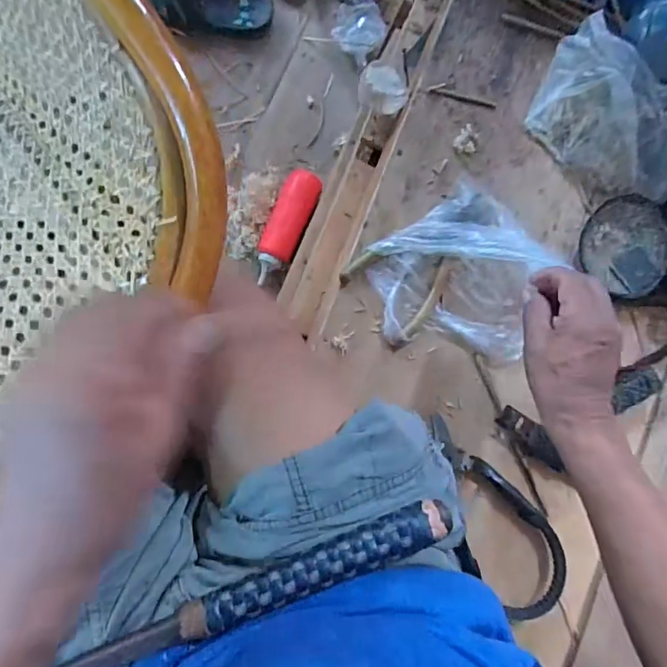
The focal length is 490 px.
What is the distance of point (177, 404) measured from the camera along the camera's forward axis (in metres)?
0.215

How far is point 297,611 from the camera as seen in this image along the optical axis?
303 millimetres

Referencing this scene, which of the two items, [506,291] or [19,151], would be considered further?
[506,291]

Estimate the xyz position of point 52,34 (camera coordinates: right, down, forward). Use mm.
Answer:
(-181, -192, 307)

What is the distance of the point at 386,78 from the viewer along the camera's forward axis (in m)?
0.533

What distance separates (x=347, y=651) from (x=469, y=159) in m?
0.445

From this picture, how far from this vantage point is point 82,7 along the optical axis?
0.283 m

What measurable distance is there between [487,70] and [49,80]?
40.9cm

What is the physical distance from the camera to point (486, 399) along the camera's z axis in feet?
1.667

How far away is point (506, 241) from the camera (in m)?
0.461

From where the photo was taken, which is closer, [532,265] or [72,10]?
[72,10]

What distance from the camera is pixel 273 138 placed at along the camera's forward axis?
0.770 metres

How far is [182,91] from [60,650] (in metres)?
0.345

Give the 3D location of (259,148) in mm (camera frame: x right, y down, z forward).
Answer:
(-116, -288, 765)

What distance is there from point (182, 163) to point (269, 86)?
55.6cm

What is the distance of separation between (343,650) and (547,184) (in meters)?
0.469

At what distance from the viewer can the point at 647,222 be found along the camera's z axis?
52.9cm

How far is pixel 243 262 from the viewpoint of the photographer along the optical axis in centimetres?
74.4

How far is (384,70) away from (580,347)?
356 mm

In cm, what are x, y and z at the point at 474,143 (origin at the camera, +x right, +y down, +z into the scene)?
(14.1, -19.1, 50.9)

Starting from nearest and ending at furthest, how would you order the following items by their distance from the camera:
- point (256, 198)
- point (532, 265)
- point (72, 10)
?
point (72, 10), point (532, 265), point (256, 198)

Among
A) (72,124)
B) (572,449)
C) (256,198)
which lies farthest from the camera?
(256,198)

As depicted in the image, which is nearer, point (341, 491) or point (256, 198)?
point (341, 491)
